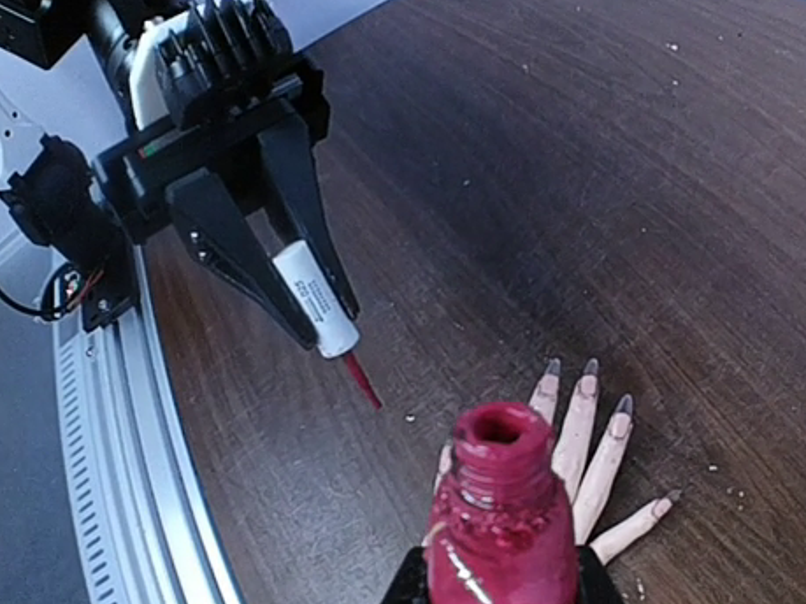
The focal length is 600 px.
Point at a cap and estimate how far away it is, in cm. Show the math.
Position in the image: (316, 302)
Edges: (289, 247), (344, 353)
Span in the image = √((344 - 289)² + (353 - 247)²) = 119 px
Real span ≈ 4.5 cm
Distance from the camera = focal length × real span / span in the image = 600 × 4.5 / 119 = 22.7 cm
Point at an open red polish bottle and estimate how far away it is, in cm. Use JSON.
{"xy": [499, 552], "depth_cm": 6.5}
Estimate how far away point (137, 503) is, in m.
0.358
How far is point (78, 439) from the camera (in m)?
0.404
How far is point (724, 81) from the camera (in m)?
0.470
